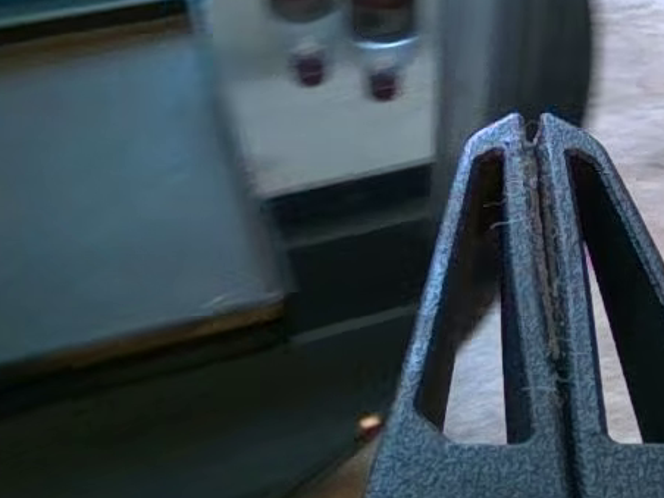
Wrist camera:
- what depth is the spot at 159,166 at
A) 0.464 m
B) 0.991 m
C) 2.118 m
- A)
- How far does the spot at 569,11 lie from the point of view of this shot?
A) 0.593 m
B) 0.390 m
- A)
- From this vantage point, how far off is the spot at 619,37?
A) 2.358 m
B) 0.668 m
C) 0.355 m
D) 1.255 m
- D)
